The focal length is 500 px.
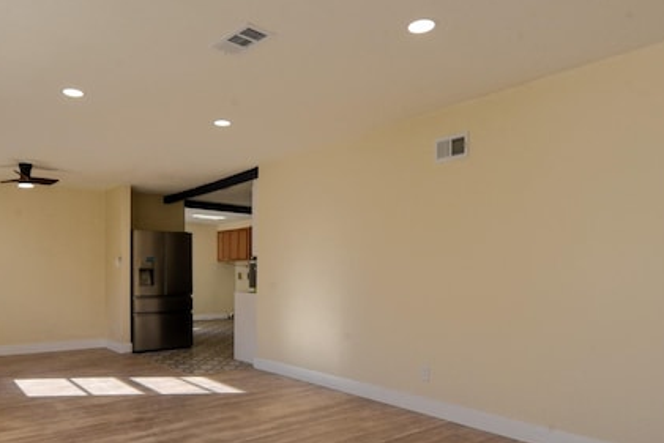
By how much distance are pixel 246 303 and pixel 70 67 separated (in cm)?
392

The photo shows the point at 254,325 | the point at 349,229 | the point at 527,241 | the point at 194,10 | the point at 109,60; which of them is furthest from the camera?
the point at 254,325

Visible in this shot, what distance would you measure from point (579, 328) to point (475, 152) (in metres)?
1.51

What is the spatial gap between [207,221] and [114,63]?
9089 mm

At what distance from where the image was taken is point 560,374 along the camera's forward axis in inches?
138

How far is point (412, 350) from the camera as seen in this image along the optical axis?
439 cm

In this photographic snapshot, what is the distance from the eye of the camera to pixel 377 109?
4299 mm

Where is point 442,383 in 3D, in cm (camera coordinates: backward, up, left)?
(-414, -135, -90)

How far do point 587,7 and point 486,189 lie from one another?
59.0 inches

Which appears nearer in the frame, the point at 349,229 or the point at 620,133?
the point at 620,133

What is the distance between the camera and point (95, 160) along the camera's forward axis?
5740 mm

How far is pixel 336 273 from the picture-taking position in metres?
5.15

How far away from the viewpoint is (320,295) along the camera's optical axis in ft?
17.4

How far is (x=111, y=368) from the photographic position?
6035mm

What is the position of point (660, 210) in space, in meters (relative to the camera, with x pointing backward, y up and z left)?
(-3.19, 0.05, -1.95)

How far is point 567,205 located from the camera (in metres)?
3.56

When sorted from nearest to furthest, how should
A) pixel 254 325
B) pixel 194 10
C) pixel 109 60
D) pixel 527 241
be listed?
1. pixel 194 10
2. pixel 109 60
3. pixel 527 241
4. pixel 254 325

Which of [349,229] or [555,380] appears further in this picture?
[349,229]

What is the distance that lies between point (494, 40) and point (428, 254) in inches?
72.1

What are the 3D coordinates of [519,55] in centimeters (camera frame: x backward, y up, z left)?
(-334, 104, -117)

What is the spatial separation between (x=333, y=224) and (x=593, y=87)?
2.60m

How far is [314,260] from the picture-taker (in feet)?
17.8

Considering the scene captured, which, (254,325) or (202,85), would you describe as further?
(254,325)
